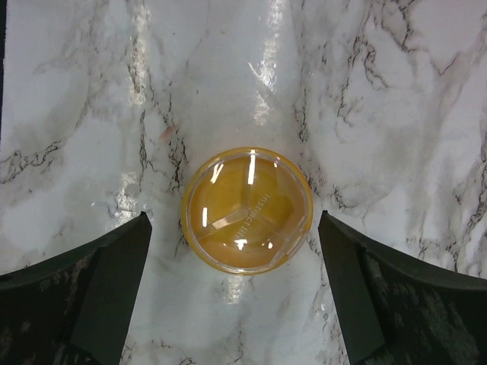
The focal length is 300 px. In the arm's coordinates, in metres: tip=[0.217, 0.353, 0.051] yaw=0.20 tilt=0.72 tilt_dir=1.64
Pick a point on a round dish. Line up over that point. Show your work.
Round dish: at (246, 210)
Spot straight below the gripper: (229, 210)
Error right in the picture ≈ 0.009 m
Error up in the picture ≈ -0.001 m
Picture right, in the arm's axes = (cos(yaw), sin(yaw)) = (cos(0.20), sin(0.20)) = (0.980, 0.199)
Picture up, in the arm's axes = (-sin(yaw), cos(yaw)) = (-0.199, 0.980)
Move = error right · picture right + error up · picture up = 0.009 · (0.980, 0.199) + (-0.001) · (-0.199, 0.980) = (0.009, 0.001) m
New position = tip + move = (0.217, 0.353) + (0.009, 0.001) = (0.226, 0.354) m
Distance to move = √(0.009² + 0.001²) = 0.009 m
Lined up before moving (within 0.02 m)? 0.009 < 0.02, so yes
